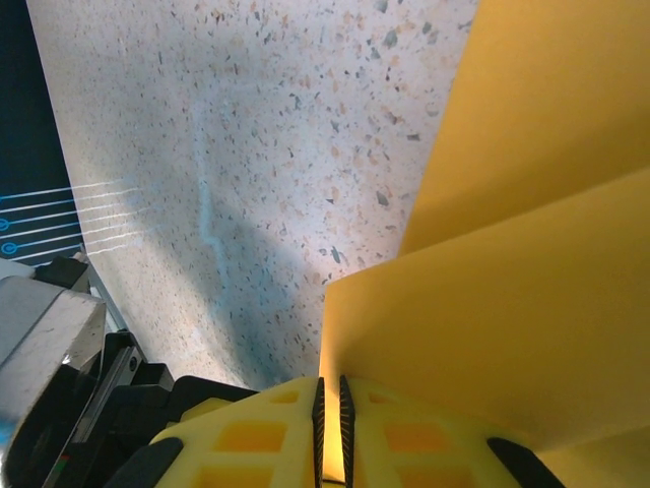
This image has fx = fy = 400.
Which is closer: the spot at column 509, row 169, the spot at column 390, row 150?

spot at column 509, row 169

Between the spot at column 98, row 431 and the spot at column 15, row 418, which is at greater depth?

spot at column 98, row 431

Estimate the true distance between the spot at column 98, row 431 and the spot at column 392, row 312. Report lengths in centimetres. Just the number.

10.8

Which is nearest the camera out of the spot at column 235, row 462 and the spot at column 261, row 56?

spot at column 235, row 462

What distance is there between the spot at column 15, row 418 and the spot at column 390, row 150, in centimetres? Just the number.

9.8

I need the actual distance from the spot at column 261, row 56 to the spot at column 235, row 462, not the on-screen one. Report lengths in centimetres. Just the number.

11.0

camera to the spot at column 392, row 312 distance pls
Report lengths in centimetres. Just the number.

8.3

